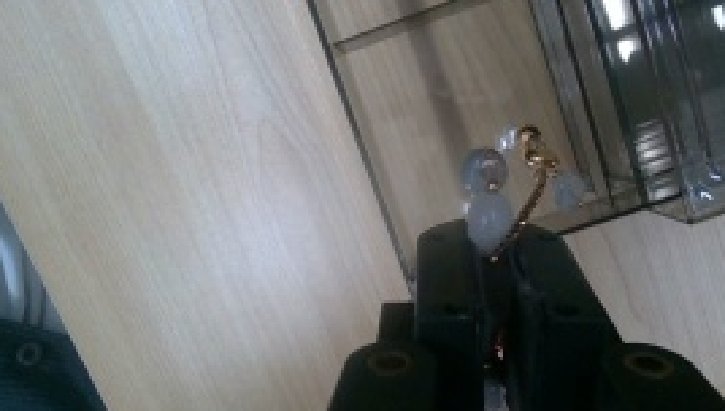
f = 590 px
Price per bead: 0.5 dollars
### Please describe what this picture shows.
A black gripper holds a piece of jewellery with pale beads and a gold-coloured chain over a clear container on a light wood-grain surface.

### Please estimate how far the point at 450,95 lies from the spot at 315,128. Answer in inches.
2.4

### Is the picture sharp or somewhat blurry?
It is somewhat blurry, with soft detail throughout.

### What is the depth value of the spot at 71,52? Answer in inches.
10.7

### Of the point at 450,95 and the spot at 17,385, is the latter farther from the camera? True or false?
true

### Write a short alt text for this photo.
Robot gripper holding beaded jewellery

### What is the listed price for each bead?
Each bead is listed at 0.5 dollars.

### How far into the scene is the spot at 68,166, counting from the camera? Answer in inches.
10.9

